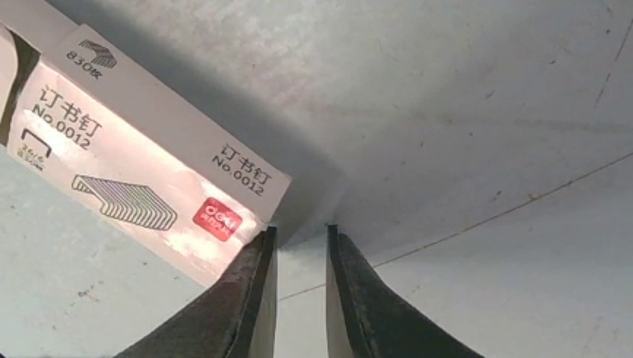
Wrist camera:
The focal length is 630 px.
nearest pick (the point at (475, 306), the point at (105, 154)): The point at (105, 154)
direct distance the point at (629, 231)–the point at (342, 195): 60 millimetres
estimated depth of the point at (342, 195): 141 millimetres
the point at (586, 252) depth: 137 millimetres
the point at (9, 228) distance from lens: 172 millimetres
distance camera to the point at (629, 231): 131 millimetres
